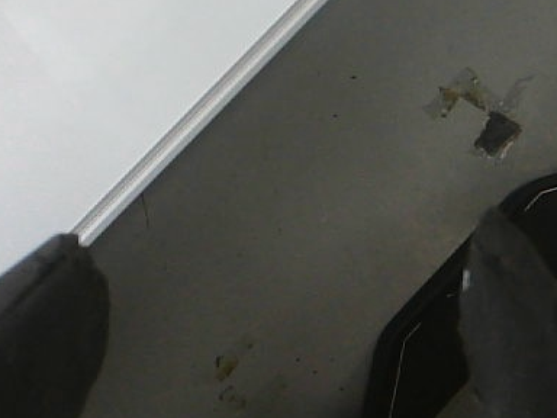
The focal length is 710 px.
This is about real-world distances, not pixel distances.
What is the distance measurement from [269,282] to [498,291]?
95.8cm

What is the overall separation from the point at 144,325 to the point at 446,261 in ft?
1.463

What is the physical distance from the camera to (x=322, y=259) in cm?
105.1

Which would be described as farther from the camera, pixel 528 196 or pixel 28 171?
pixel 528 196

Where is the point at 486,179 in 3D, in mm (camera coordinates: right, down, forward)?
(304, -44, 1040)

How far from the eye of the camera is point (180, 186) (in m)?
1.075

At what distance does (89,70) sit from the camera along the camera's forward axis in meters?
0.350

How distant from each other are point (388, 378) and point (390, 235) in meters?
0.201

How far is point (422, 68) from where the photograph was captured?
3.465 feet

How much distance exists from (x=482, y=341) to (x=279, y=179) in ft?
3.135

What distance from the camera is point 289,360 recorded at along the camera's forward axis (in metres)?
1.045

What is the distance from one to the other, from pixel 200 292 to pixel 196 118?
26.66 inches

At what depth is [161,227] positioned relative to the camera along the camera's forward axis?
107.4cm

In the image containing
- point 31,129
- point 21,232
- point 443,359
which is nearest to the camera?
point 31,129

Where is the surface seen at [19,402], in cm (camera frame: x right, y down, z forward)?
(-3.2, 2.4, 9.3)

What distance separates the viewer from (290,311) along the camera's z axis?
105.0 centimetres

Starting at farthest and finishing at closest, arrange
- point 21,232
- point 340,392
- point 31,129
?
1. point 340,392
2. point 21,232
3. point 31,129

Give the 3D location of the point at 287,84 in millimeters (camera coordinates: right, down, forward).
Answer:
(14, -188, 1069)

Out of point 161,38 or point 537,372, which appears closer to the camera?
point 537,372

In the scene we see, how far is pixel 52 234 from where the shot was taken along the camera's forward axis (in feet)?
1.318

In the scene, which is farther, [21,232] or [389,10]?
[389,10]

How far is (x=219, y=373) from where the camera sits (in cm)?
105.3

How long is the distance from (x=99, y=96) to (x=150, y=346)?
0.751m
